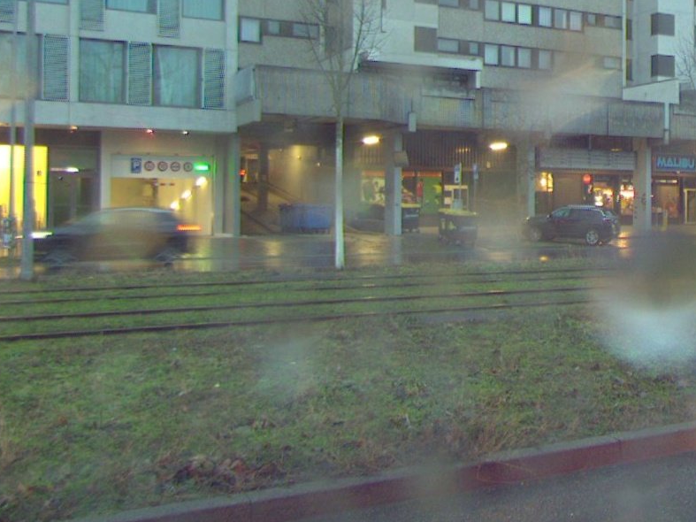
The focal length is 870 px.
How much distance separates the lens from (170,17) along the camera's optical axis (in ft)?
120

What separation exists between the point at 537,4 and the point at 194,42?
27.1m

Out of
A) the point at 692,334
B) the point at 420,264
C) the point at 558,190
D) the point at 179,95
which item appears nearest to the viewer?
the point at 692,334

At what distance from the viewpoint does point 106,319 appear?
916 cm

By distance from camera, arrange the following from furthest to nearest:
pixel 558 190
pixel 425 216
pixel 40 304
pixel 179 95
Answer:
1. pixel 558 190
2. pixel 425 216
3. pixel 179 95
4. pixel 40 304

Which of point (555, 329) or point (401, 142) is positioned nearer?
point (555, 329)

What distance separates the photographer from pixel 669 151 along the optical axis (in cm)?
4594

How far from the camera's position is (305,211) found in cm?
3937

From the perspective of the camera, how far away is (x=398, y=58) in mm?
46077

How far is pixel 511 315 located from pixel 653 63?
52474 mm

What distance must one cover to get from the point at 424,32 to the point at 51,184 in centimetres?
2253

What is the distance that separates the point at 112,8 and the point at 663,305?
101 feet

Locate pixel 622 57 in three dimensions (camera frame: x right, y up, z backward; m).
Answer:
(19.06, 13.62, -57.96)

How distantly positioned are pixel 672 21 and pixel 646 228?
22.6 m

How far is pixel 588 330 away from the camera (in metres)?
8.17

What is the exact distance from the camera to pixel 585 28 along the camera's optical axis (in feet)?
186

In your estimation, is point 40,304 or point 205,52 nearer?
point 40,304

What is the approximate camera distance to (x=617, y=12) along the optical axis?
189 feet

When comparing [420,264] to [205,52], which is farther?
[205,52]

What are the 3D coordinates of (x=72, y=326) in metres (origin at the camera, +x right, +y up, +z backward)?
(-2.48, -0.56, -8.82)

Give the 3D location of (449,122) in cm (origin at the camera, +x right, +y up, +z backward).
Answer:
(549, 719, -4678)

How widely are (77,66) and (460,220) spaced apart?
51.8 ft

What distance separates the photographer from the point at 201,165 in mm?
39606
